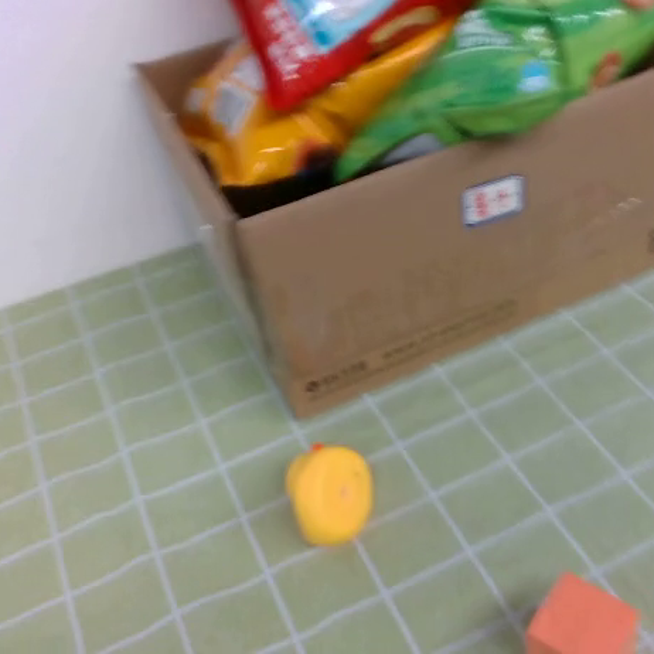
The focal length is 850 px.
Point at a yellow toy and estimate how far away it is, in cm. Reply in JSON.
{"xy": [330, 494], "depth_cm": 43.5}
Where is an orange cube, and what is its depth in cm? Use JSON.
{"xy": [581, 619], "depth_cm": 37.3}
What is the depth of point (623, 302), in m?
0.556
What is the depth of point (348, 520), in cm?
43.9
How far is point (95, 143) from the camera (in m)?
0.572
